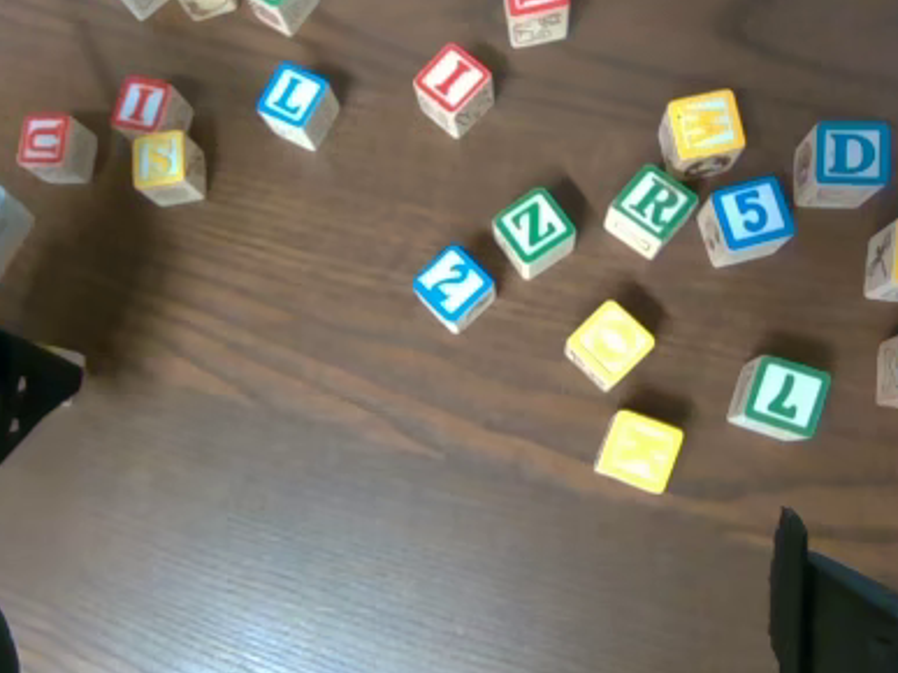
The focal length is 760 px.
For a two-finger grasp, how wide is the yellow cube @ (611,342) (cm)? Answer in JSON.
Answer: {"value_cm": 3.4}
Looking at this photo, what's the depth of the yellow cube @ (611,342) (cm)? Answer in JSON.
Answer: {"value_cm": 34.9}
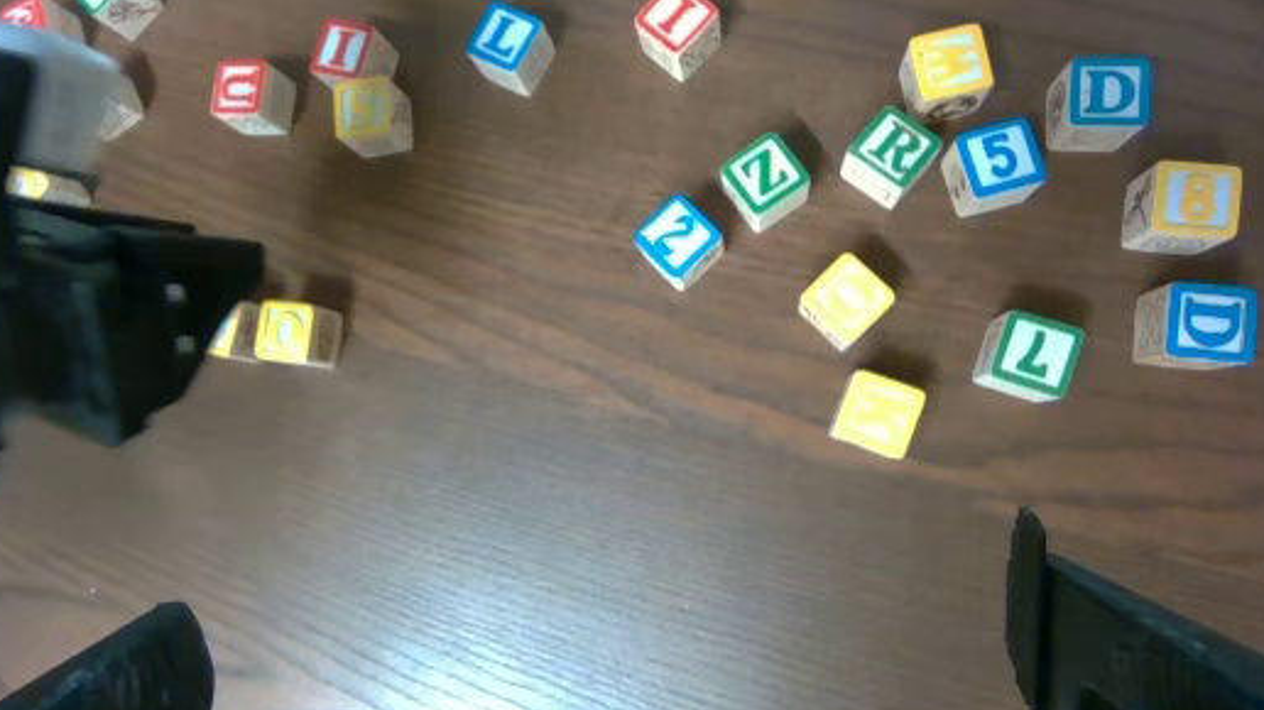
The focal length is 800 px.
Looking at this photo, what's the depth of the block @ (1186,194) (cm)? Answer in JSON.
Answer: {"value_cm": 32.0}
